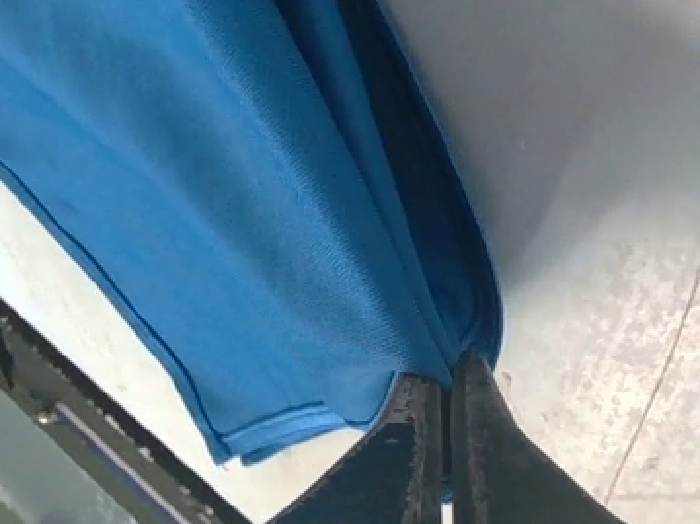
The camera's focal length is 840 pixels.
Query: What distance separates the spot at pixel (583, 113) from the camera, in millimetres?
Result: 142 mm
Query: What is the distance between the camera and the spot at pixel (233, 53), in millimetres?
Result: 150 mm
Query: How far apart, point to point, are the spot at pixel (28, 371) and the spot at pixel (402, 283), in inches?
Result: 17.3 in
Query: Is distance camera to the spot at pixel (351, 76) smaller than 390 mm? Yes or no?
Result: yes
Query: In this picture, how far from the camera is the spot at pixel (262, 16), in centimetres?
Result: 15.0 cm
